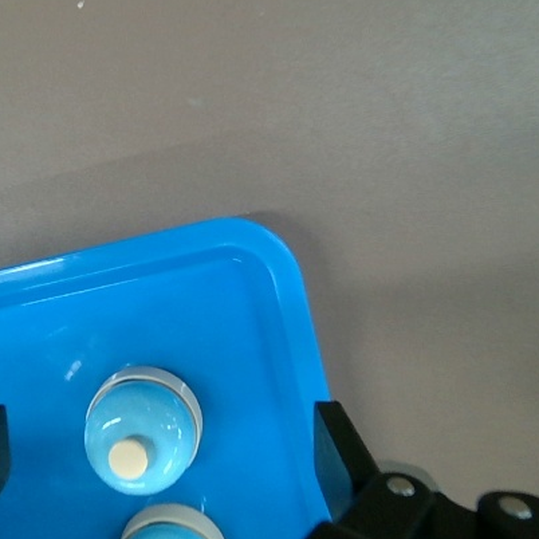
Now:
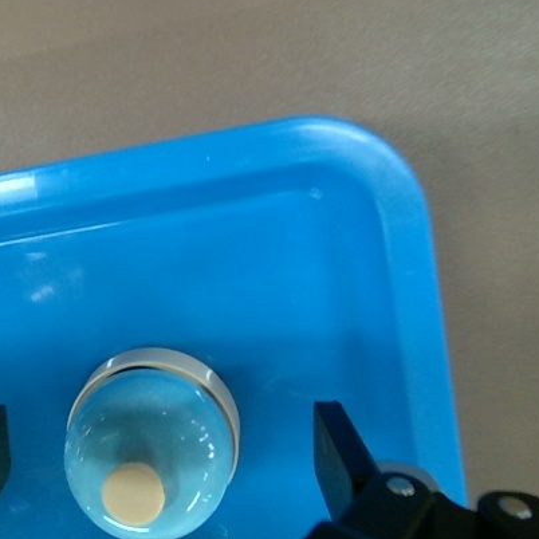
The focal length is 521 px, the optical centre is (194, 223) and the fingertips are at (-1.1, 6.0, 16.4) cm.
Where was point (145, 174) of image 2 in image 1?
[125, 259]
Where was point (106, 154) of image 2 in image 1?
[100, 248]
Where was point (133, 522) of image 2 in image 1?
[128, 478]
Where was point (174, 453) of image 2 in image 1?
[154, 434]
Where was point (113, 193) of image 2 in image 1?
[105, 272]
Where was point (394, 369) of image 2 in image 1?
[290, 372]
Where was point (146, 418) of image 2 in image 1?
[136, 412]
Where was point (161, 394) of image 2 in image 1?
[146, 397]
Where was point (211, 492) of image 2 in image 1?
[180, 459]
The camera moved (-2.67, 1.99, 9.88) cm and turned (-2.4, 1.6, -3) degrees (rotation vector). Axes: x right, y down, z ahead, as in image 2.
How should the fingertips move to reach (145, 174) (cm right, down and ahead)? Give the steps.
In image 1: (125, 259)
Lens distortion: small
With the camera's turn undone = (125, 259) rotated by (2.4, -1.6, 3) degrees = (109, 233)
Disparity in y = 233 - 174 = 59 px
Pixels from centre = 233 - 223 = 10 px
Depth = (focal length * move down - pixels from centre * move ahead) / disparity = (521 * 1.99 - 10 * 9.88) / 59 = (1036.79 - 98.8) / 59 = 937.99 / 59 = 15.9 cm
Right of the camera = (x - centre x) * depth / focal length = (145 - 194) * 15.9 / 521 = -1.5 cm
Down from the camera = (y - centre y) * depth / focal length = (174 - 223) * 15.9 / 521 = -1.5 cm
Offset = (right, down, depth) - fingertips = (-1.5, -1.5, 15.9) - (-1.1, 6.0, 16.4) = (-0.4, -7.5, -0.5) cm
Is that point where the fingertips would close? no
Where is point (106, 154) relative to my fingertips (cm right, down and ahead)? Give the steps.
In image 1: (100, 248)
Lens distortion: small
With the camera's turn undone = (100, 248) rotated by (2.4, -1.6, 3) degrees = (84, 221)
Disparity in y = 221 - 154 = 67 px
Pixels from centre = 221 - 223 = -2 px
Depth = (focal length * move down - pixels from centre * move ahead) / disparity = (521 * 1.99 - (-2) * 9.88) / 67 = (1036.79 - (-19.76)) / 67 = 1056.55 / 67 = 15.8 cm
Right of the camera = (x - centre x) * depth / focal length = (106 - 194) * 15.8 / 521 = -2.7 cm
Down from the camera = (y - centre y) * depth / focal length = (154 - 223) * 15.8 / 521 = -2.1 cm
Offset = (right, down, depth) - fingertips = (-2.7, -2.1, 15.8) - (-1.1, 6.0, 16.4) = (-1.6, -8.1, -0.6) cm
Is that point where the fingertips would close? no
